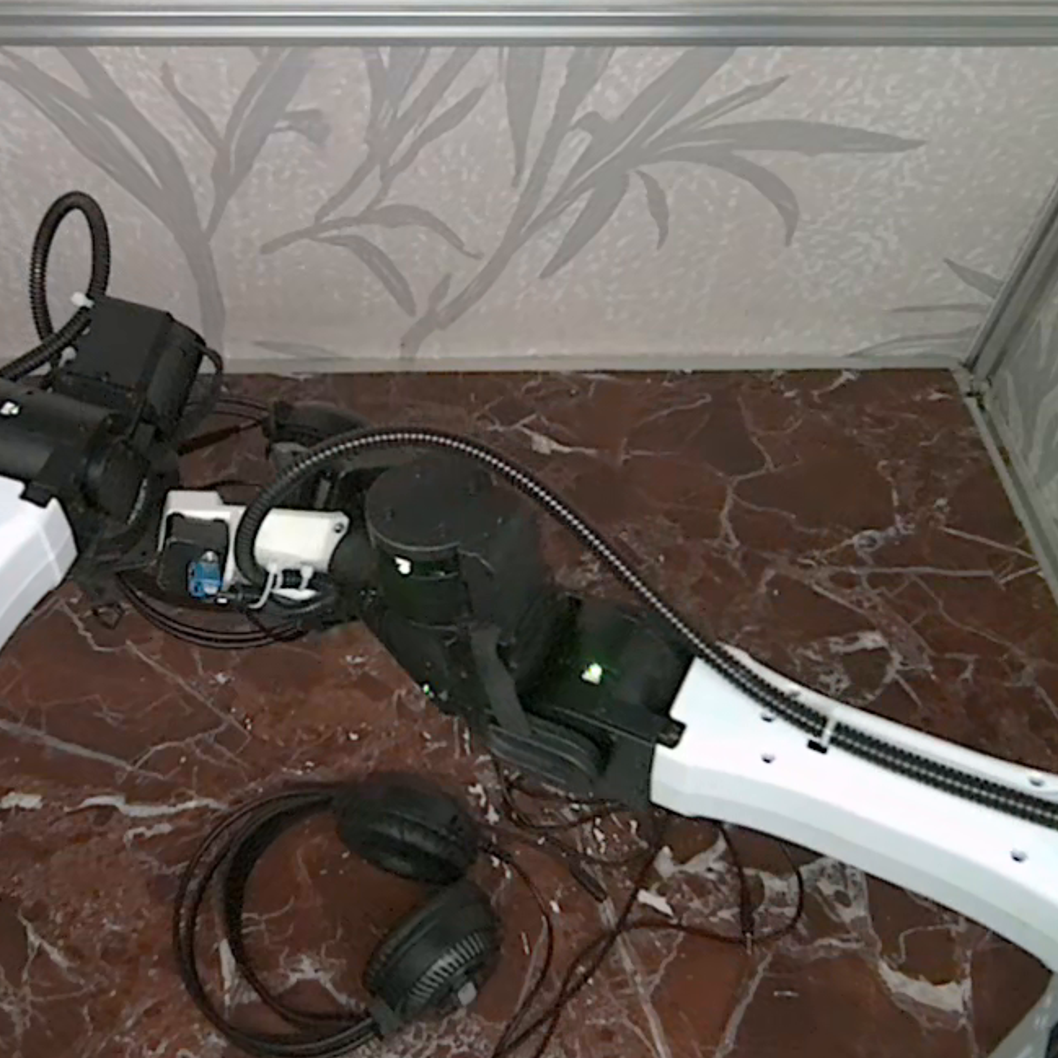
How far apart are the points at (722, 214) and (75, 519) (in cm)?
80.8
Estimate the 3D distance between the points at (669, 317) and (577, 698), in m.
0.798
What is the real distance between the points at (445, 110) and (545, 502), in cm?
63.8
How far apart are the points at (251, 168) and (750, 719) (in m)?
0.762
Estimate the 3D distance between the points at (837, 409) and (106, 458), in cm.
88.7
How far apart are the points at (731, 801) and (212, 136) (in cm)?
76.9
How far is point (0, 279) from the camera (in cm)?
119.3
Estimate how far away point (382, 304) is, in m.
1.220
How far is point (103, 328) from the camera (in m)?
0.628
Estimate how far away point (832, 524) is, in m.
1.108
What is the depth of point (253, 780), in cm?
95.4
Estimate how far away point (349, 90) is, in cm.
103.8
